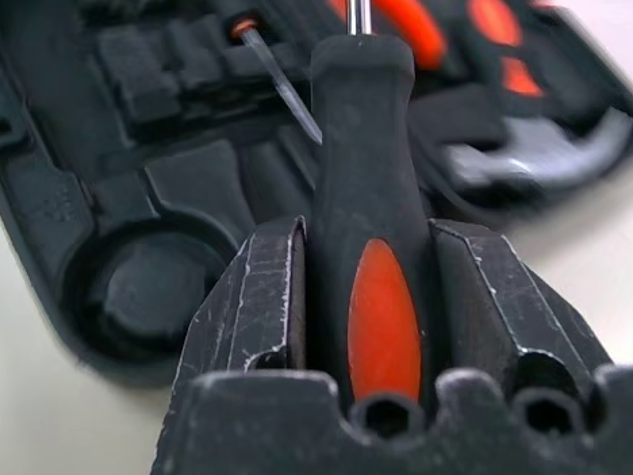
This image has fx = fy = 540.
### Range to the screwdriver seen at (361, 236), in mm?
Around 82 mm

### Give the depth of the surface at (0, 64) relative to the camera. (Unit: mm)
Around 206 mm

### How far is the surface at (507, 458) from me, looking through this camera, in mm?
Around 44 mm

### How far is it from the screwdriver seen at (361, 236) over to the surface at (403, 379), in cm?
Around 2.2 cm

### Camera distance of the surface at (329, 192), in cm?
Around 8.8 cm

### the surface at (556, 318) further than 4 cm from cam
Yep

